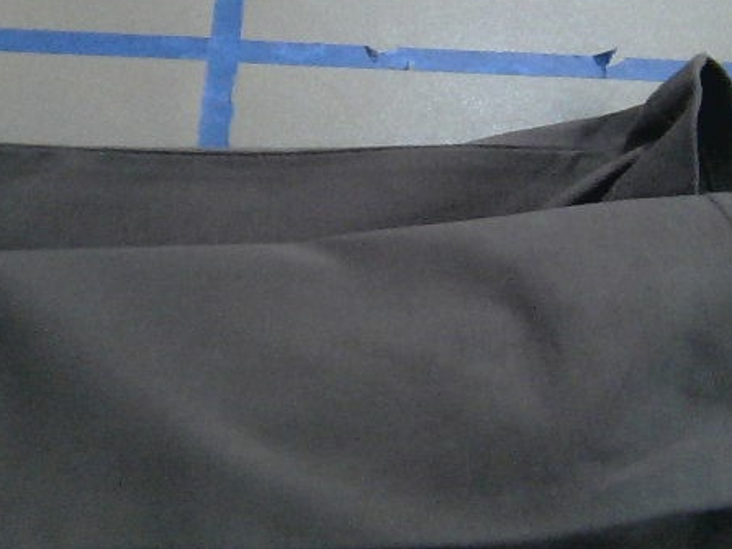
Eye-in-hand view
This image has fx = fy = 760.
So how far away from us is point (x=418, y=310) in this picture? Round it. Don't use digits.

seven inches

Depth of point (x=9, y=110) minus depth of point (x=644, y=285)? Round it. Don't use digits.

two inches

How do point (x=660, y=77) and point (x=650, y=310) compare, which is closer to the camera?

point (x=650, y=310)

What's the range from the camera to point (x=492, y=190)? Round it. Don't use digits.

nine inches

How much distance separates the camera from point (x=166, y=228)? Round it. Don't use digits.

eight inches

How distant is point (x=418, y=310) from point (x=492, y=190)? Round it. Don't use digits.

two inches

